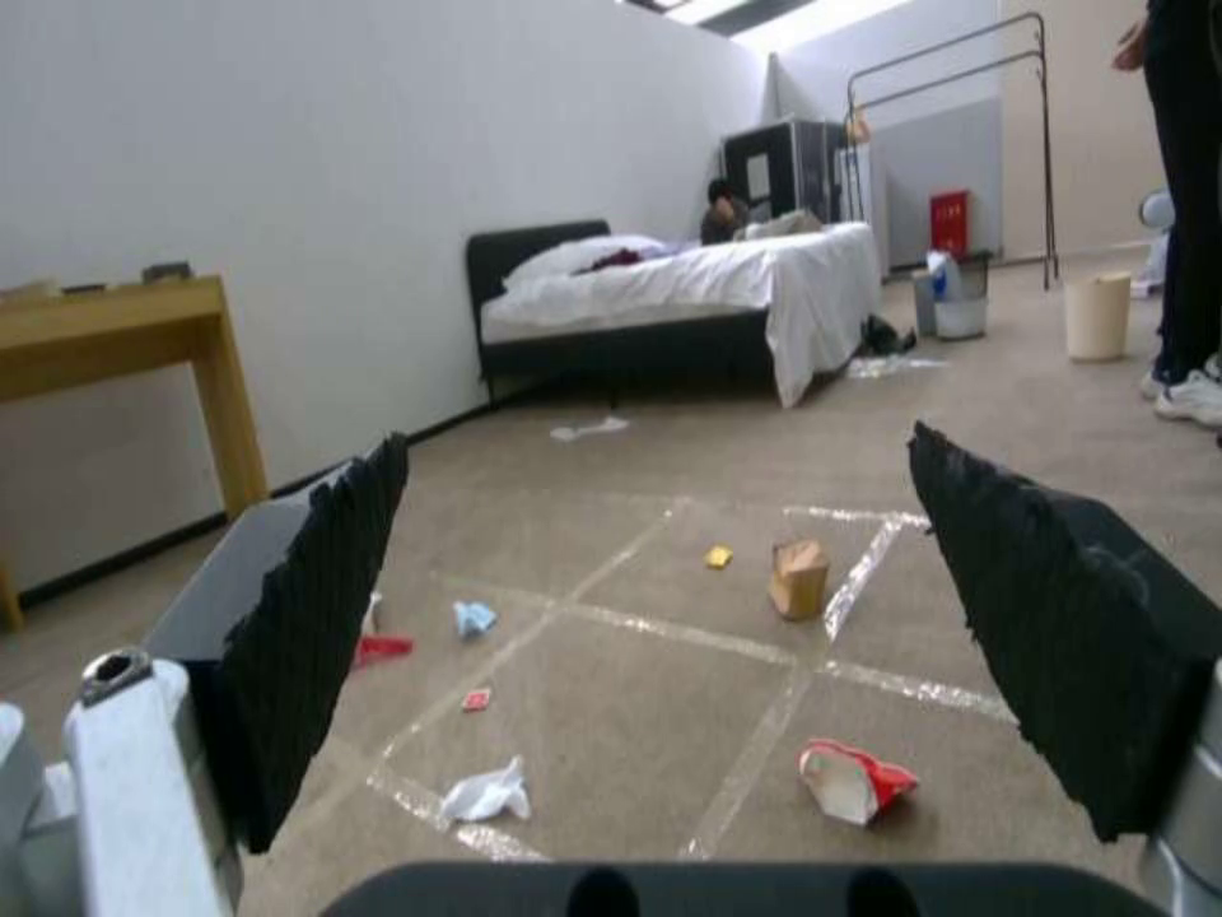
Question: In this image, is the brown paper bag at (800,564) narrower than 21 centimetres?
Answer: Yes.

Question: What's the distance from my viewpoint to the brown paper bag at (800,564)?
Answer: Approximately 124.8 centimetres.

